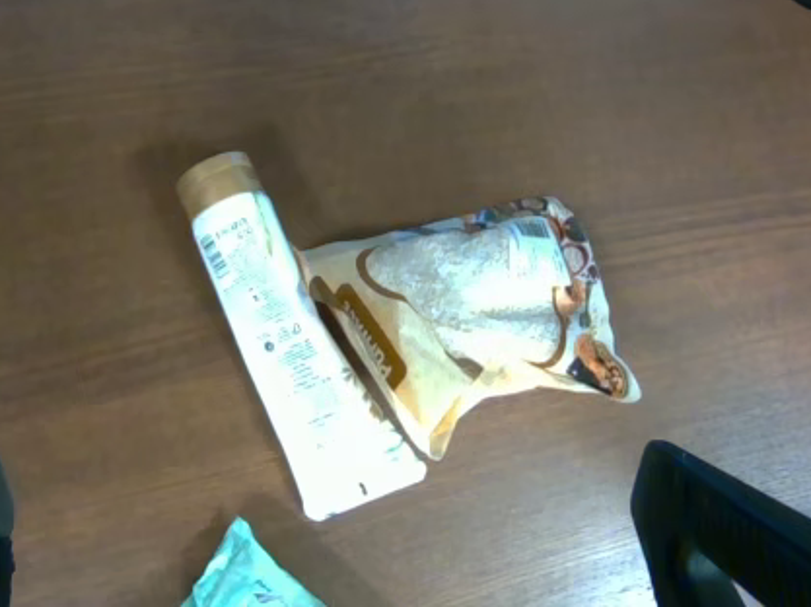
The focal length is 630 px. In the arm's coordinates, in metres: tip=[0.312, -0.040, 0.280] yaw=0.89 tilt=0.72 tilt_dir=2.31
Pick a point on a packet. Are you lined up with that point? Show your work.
Packet: pixel (465, 296)
Spot straight below the gripper: (259, 439)
Gap right in the image ≈ 0.122 m
Gap up in the image ≈ 0.085 m
Image right, in the arm's axes = (cos(yaw), sin(yaw)) = (cos(0.89), sin(0.89)) = (0.629, 0.777)
Image up, in the arm's axes = (-sin(yaw), cos(yaw)) = (-0.777, 0.629)
Move = gap right × image right + gap up × image up = 0.122 × (0.629, 0.777) + 0.085 × (-0.777, 0.629) = (0.011, 0.148) m
Target = tip + move = (0.312, -0.040) + (0.011, 0.148) = (0.323, 0.108) m
Distance to move = √(0.011² + 0.148²) = 0.148 m
Lined up (within 0.02 m)? 0.148 ≥ 0.02, so no
